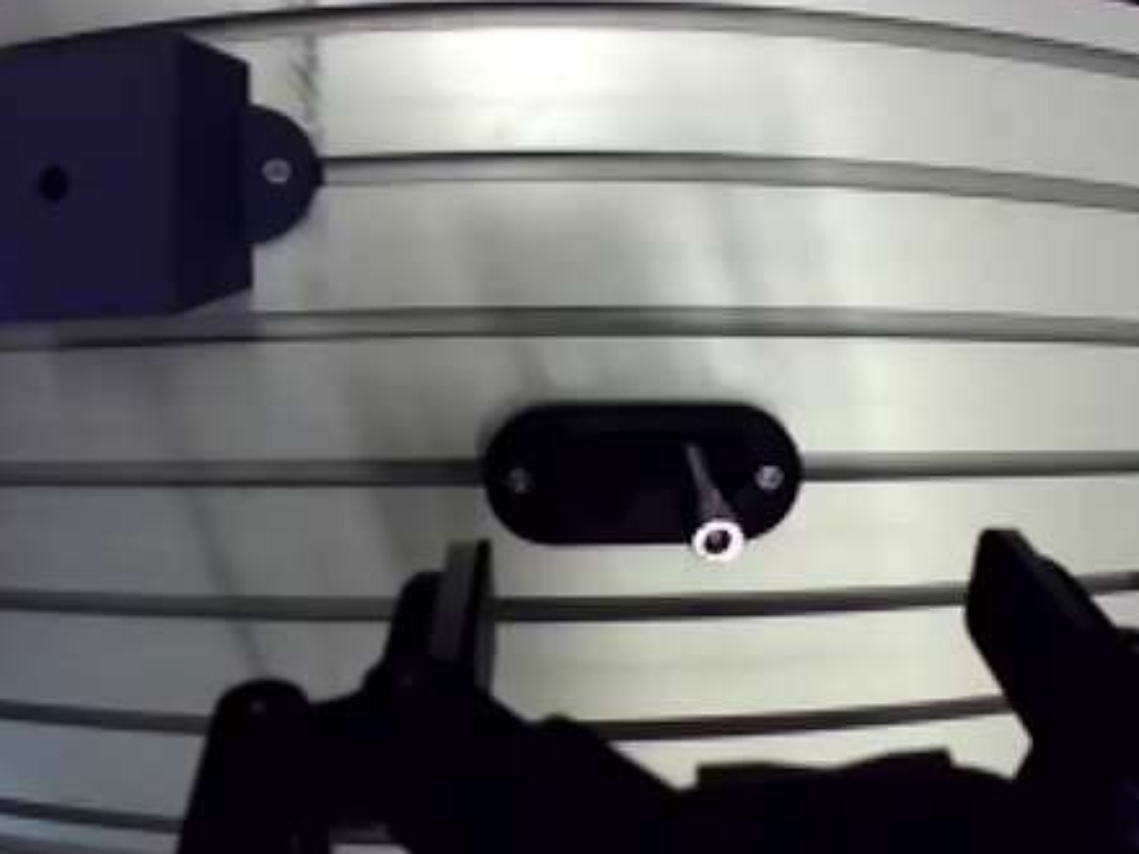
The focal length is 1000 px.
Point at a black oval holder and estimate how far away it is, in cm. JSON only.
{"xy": [583, 469], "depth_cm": 31.2}
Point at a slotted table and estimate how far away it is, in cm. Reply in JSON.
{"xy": [816, 234], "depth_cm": 31.2}
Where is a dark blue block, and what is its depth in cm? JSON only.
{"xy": [78, 182], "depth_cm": 23.2}
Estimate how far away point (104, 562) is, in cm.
33.3
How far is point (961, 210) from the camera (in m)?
0.311
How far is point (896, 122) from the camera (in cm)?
30.3
